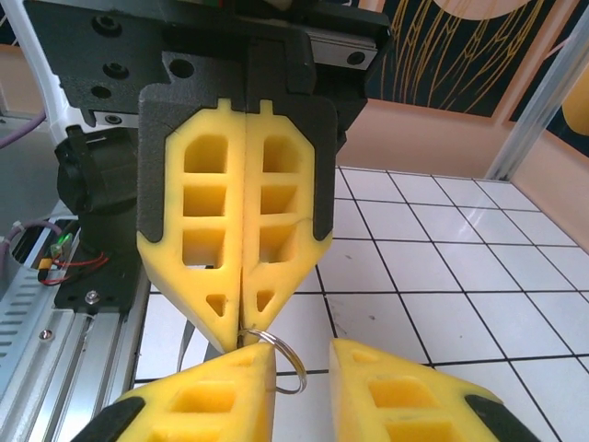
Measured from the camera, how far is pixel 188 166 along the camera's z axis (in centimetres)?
9.5

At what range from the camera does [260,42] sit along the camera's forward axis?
0.098 m

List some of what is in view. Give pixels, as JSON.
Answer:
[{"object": "ring", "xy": [293, 362]}]

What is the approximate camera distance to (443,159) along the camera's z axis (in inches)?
31.79

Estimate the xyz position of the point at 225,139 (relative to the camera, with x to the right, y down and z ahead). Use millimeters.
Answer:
(-18, -22, 93)

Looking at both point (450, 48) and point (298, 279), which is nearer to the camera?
point (298, 279)

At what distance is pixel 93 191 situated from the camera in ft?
1.079

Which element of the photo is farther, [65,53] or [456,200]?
[456,200]

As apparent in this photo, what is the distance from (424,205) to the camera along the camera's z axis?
0.642 metres

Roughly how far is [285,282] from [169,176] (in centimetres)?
4.0

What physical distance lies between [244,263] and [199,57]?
0.182 feet

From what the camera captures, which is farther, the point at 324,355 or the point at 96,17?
the point at 324,355

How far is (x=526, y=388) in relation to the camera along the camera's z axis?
389mm

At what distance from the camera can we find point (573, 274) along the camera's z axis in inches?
22.35

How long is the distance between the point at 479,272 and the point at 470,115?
385mm

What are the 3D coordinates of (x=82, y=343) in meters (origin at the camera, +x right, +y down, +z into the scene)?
(-0.196, 0.110, 0.334)

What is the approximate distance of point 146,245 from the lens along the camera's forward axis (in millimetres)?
87

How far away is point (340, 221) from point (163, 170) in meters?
0.483
